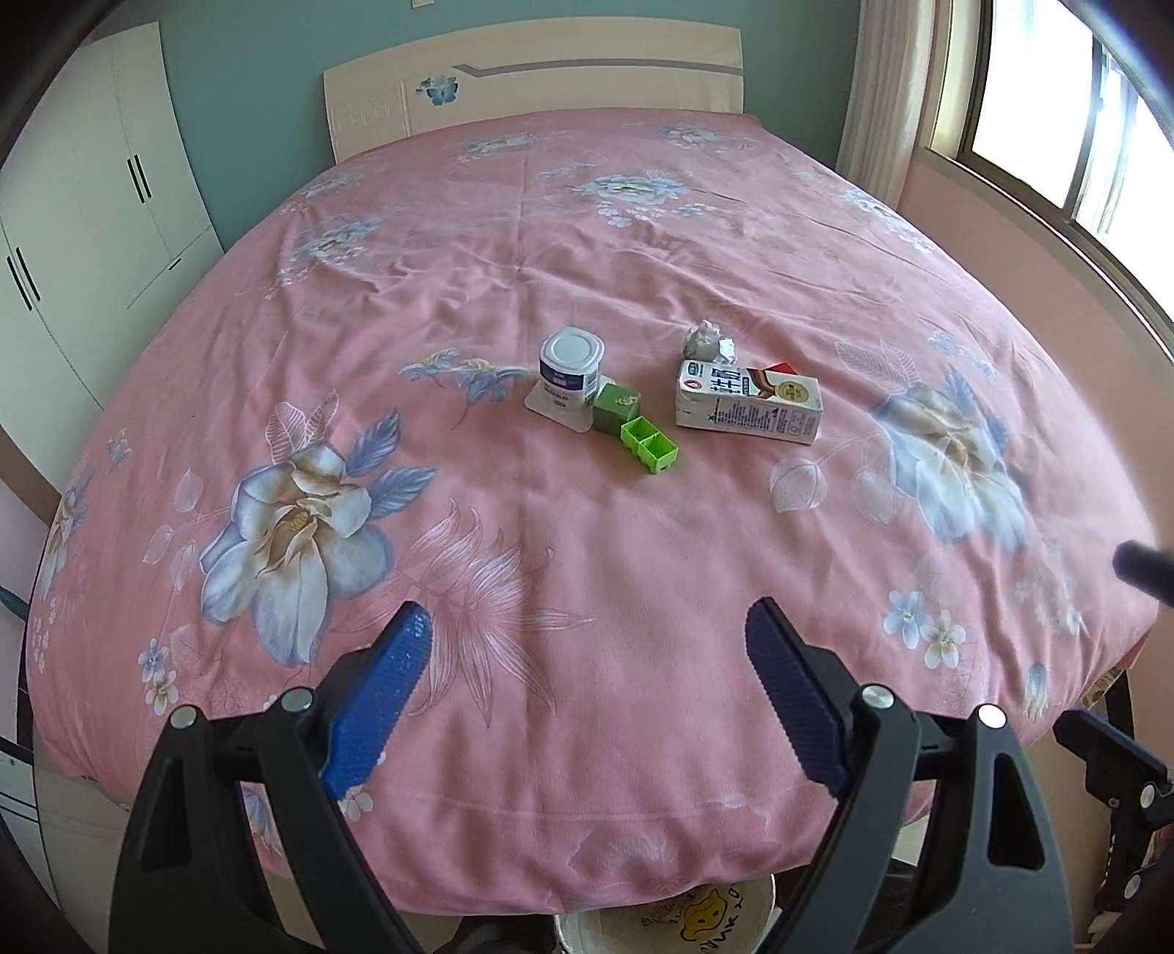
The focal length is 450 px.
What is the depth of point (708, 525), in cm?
31.1
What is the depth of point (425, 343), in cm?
44.6
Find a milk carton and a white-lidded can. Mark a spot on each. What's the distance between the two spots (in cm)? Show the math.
Milk carton: at (776, 405), depth ≈ 32.8 cm
White-lidded can: at (572, 352), depth ≈ 33.4 cm
Offset across the image ≈ 16.4 cm
Depth offset = 33.4 − 32.8 = 0.6 cm
Distance = √(offset across the image² + depth offset²) = √(16.4² + 0.6²) = 16.4 cm
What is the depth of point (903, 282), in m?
0.530
